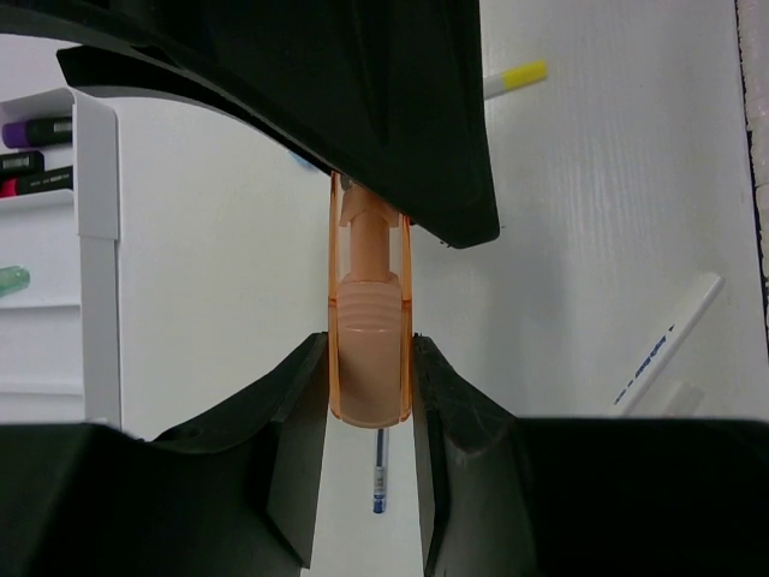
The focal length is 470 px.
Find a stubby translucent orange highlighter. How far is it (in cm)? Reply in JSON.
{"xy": [369, 241], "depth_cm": 13.2}
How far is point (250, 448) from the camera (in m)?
0.065
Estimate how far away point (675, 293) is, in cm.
31.0
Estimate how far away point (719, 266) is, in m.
0.303
